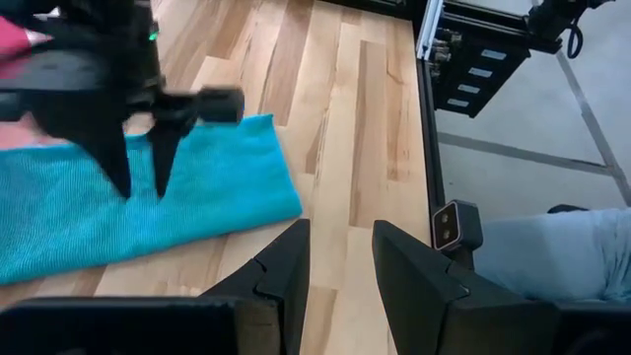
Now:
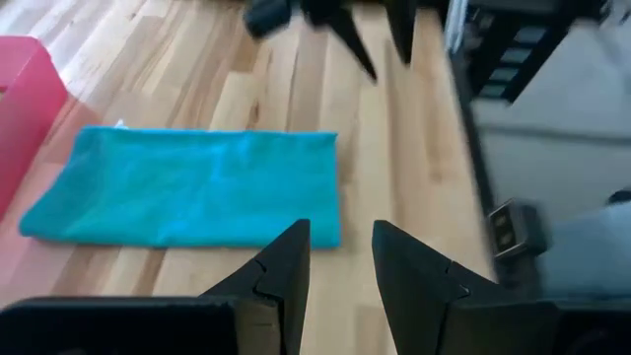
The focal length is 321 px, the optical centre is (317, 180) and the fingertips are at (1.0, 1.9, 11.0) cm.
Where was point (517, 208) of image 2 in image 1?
[461, 208]
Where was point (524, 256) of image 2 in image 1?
[462, 251]
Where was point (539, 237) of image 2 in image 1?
[478, 234]
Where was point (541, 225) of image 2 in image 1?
[480, 224]
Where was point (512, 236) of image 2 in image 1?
[452, 232]
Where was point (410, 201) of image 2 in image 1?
[367, 193]
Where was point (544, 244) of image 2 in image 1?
[481, 240]
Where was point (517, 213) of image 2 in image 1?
[461, 212]
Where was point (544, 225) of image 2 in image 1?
[481, 224]
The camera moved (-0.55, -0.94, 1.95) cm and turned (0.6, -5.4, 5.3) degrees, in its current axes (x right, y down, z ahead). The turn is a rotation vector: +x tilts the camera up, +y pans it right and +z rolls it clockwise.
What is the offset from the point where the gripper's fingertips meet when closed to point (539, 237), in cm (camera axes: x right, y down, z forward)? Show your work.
Match in image 1: (478, 234)
Lens distortion: small, but the shift is too small to rely on once the turn is undone
Depth: about 26.8 cm
Right of the camera: about 18.8 cm
Down from the camera: about 4.8 cm
From the fingertips = (right, down, depth) - fingertips = (18.8, 4.8, 26.8) - (1.0, 1.9, 11.0) = (17.8, 2.9, 15.8) cm
Between the fingers? no
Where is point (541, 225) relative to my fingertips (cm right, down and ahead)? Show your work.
Match in image 1: (480, 224)
Lens distortion: small, but the shift is too small to rely on once the turn is undone
Depth: about 27.4 cm
Right of the camera: about 19.4 cm
Down from the camera: about 3.9 cm
From the fingertips = (right, down, depth) - fingertips = (19.4, 3.9, 27.4) - (1.0, 1.9, 11.0) = (18.4, 2.0, 16.4) cm
Between the fingers? no
